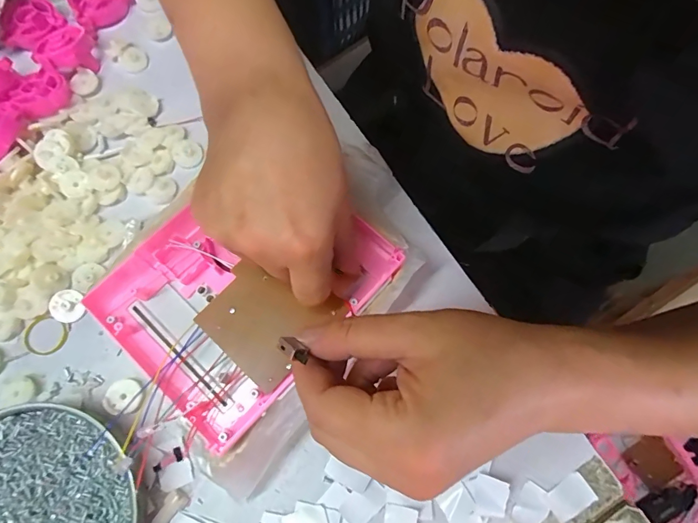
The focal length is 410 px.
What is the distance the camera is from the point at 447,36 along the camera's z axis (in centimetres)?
21.4

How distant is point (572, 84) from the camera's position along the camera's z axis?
180mm

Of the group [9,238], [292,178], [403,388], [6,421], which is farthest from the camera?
[9,238]

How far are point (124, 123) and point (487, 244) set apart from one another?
321mm

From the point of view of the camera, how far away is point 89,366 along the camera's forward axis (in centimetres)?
28.7

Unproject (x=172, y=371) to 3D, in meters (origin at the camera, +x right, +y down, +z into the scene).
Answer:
(-0.105, 0.066, 0.241)

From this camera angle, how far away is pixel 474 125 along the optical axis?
25.0 cm

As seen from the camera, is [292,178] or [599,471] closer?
[292,178]

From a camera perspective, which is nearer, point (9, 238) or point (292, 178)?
point (292, 178)

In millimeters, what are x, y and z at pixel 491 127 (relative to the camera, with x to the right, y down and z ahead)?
(83, -78, 239)

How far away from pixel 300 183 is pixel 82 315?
216 millimetres

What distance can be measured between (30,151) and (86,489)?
25.8 cm

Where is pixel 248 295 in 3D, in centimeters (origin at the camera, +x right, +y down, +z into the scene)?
(-6.5, 2.2, 26.3)

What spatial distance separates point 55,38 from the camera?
13.89 inches

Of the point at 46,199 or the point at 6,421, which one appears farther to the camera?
the point at 46,199

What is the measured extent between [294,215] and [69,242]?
0.714 feet

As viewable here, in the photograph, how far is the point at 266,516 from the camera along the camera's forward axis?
257 millimetres

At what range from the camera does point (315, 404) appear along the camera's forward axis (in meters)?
0.173

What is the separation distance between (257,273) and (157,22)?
0.906ft

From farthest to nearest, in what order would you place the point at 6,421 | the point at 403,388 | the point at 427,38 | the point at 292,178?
the point at 6,421
the point at 427,38
the point at 292,178
the point at 403,388

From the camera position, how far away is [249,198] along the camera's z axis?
0.193 meters

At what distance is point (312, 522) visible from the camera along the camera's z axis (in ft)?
0.830

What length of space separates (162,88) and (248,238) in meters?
0.247
